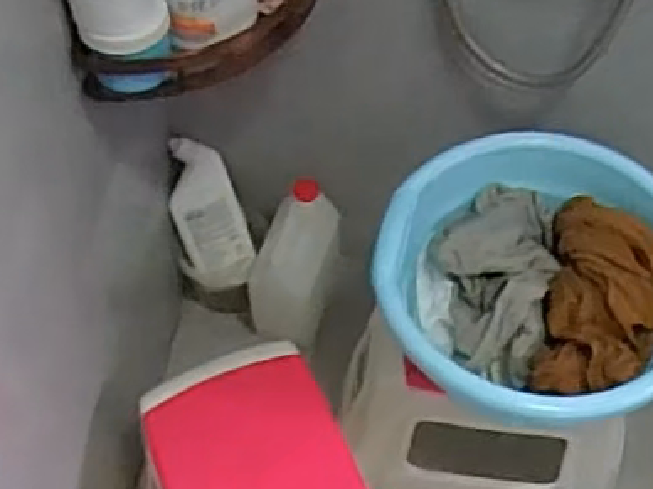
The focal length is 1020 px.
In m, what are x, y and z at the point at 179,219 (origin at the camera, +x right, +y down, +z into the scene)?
(-0.209, -0.036, 1.447)

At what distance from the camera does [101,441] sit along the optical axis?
1327 millimetres

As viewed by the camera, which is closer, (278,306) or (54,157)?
(54,157)

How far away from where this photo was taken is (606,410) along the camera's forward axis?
103.0cm

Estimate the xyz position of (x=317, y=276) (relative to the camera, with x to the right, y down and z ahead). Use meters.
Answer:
(-0.013, 0.045, 1.426)

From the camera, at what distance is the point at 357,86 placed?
127.2 cm

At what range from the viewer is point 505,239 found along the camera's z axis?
3.666 ft

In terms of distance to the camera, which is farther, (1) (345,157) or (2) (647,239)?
(1) (345,157)

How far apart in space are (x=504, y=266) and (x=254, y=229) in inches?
18.82

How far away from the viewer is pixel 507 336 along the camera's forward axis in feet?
3.485

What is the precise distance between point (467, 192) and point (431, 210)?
53mm

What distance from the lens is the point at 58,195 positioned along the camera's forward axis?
1033 millimetres

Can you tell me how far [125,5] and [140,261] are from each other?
485 mm

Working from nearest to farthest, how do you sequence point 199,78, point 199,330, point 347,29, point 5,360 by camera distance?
1. point 5,360
2. point 199,78
3. point 347,29
4. point 199,330

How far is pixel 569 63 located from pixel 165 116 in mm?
550

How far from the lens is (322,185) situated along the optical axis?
4.628 ft

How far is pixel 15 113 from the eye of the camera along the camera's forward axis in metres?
0.910

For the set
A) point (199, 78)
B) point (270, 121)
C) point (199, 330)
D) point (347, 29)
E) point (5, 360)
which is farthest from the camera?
point (199, 330)

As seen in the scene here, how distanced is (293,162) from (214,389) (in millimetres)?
383

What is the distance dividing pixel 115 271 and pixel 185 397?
266 mm

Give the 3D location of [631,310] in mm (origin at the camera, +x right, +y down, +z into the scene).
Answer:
(319, 69, 1054)

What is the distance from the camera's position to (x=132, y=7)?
38.77 inches

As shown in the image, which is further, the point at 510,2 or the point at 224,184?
the point at 224,184
